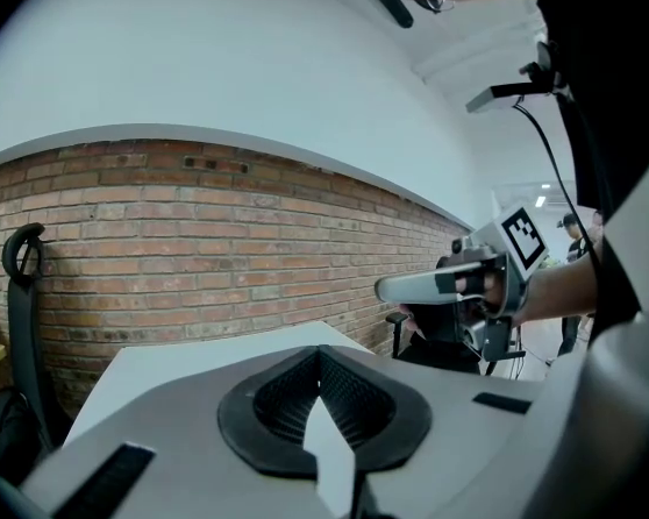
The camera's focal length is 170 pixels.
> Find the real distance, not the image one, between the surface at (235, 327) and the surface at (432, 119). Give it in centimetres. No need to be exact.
209cm
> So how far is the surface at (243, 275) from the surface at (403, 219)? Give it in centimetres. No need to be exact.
105cm
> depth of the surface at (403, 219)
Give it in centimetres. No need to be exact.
114cm
